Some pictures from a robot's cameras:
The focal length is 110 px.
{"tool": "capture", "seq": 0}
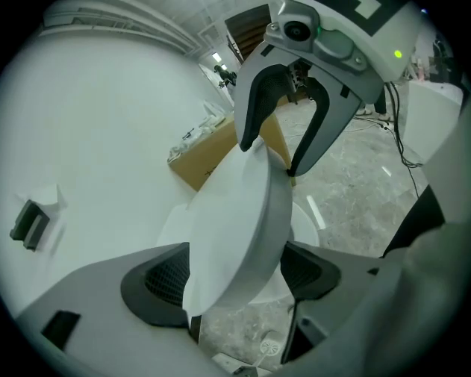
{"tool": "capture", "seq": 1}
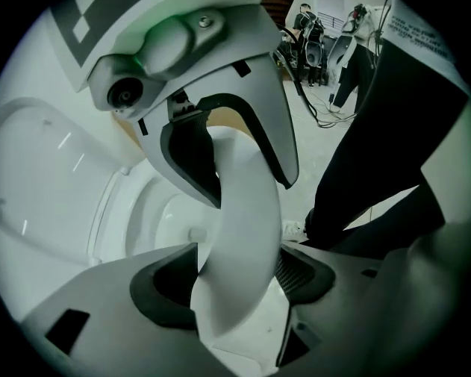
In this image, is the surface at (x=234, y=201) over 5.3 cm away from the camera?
yes
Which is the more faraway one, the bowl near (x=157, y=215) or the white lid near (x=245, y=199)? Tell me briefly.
The bowl.
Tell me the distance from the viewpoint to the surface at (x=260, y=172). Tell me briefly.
I'd say 9.7 cm.
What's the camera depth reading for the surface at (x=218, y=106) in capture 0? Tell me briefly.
The camera is 199.4 cm from the surface at (x=218, y=106) in capture 0.
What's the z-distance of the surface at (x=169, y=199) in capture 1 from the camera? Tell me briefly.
Around 40.4 cm.
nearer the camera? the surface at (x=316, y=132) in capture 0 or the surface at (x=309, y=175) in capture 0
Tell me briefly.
The surface at (x=316, y=132) in capture 0 is in front.
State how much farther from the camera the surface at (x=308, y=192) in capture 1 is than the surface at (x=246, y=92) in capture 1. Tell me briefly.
Just about 60.2 cm.
